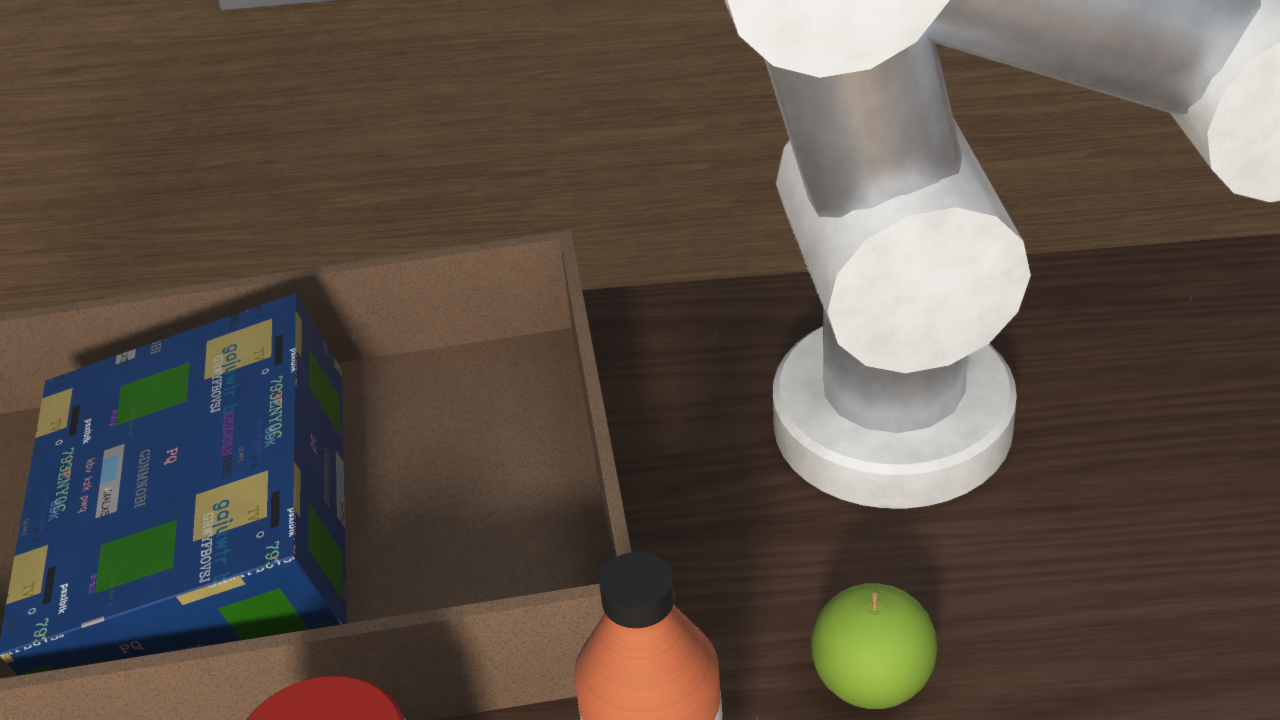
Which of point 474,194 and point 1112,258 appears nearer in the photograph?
point 1112,258

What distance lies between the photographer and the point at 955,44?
845 mm

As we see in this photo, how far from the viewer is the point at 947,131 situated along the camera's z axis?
0.875m

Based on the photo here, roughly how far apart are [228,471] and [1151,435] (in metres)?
0.524

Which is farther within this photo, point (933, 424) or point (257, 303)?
point (257, 303)

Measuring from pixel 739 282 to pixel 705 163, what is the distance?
5.138ft

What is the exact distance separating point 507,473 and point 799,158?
10.68 inches

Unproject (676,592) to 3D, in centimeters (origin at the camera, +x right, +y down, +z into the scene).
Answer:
(2.0, 12.7, 95.5)

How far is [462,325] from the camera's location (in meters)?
1.112

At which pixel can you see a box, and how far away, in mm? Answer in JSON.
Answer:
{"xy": [183, 497], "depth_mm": 913}

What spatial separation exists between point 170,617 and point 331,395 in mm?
188

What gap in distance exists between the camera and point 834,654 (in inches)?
33.79

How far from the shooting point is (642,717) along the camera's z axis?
0.724m

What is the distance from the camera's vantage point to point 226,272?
258.1 centimetres

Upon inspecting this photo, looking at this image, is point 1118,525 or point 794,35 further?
point 1118,525

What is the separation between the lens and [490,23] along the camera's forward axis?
306.6cm

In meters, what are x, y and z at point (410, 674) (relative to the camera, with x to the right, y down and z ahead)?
(-0.115, 0.158, 0.877)

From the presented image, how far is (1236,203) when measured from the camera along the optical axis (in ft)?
8.274
